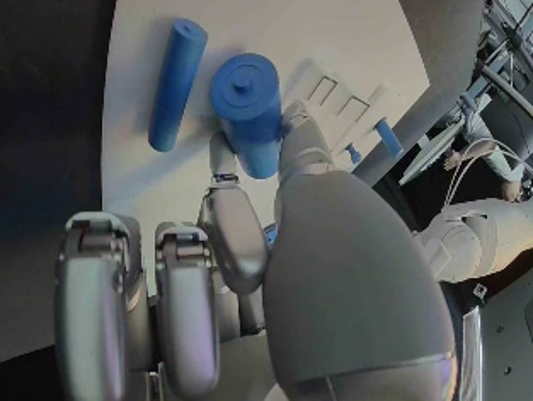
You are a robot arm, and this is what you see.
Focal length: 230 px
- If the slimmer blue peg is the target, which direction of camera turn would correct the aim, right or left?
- Left.
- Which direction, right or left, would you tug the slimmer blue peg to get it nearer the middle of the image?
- Right.
